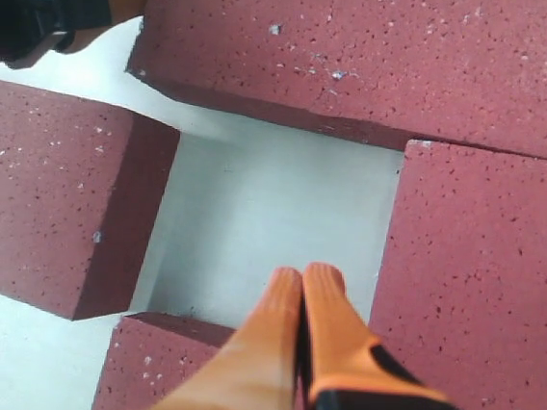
How far ahead of the fingertips, along the approach axis, is the brick at (87, 164)? Answer in centimetres. Leave out the unit.
15.7
Would lining up on the brick at (87, 164) mean heading right?
no
